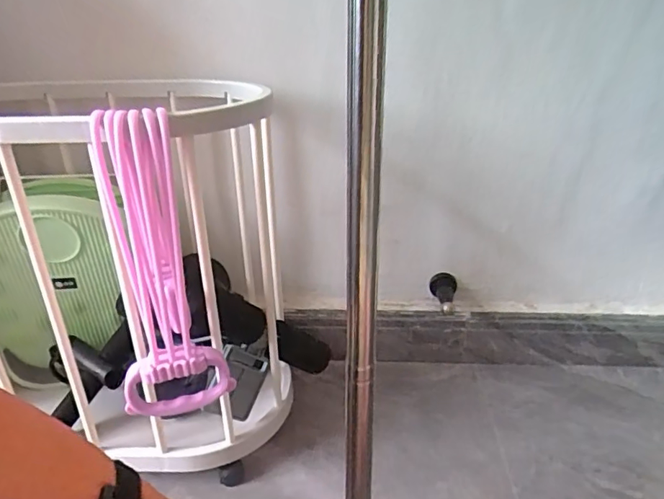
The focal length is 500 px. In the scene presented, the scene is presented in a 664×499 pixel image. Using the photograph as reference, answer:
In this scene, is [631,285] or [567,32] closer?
[567,32]

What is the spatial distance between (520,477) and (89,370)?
575mm

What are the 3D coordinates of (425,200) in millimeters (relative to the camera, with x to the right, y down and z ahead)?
(141, -74, 752)

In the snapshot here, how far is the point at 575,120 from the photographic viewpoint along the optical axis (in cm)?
70.9

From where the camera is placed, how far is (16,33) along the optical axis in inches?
31.62

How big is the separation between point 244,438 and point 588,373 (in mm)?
590

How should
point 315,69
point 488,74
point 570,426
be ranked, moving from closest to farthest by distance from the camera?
point 315,69 < point 488,74 < point 570,426

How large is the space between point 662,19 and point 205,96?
24.48 inches

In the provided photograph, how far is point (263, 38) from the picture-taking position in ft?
1.905

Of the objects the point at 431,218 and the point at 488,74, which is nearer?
the point at 488,74

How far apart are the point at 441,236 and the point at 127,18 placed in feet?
1.859

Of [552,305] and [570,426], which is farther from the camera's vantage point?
[552,305]

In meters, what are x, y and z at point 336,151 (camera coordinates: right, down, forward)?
(0.007, -0.139, 0.713)

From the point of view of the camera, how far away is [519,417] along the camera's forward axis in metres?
0.757

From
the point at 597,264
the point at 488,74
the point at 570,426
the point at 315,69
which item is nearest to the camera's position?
the point at 315,69

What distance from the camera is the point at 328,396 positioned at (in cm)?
77.6

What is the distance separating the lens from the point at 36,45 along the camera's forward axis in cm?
80.6

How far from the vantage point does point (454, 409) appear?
0.768 m

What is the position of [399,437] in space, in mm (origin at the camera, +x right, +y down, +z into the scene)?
(94, 262, 703)

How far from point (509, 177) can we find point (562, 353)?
33.9 centimetres

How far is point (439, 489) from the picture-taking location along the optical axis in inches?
25.02

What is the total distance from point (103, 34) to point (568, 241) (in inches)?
31.03

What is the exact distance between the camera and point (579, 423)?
2.435 ft
